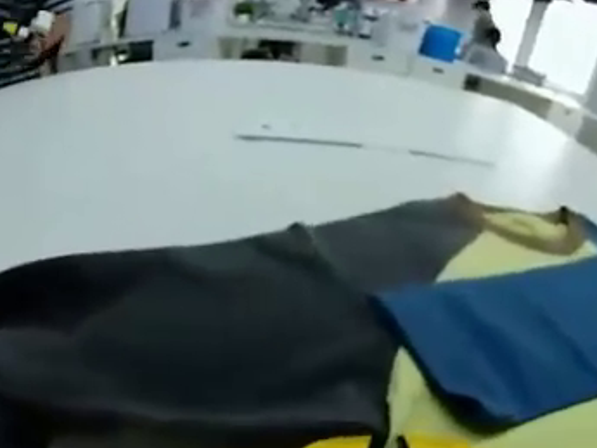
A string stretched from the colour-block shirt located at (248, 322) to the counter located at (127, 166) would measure twenty-two centimetres.
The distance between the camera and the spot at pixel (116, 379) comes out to twelve centimetres.
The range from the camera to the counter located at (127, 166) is thirty centimetres.
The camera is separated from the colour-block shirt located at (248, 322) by fifteen centimetres.
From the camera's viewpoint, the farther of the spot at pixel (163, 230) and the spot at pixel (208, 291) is the spot at pixel (163, 230).
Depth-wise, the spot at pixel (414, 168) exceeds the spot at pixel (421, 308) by eighteen centimetres.
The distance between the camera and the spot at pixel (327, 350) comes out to fourteen centimetres.
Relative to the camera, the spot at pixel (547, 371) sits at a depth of thirteen centimetres.
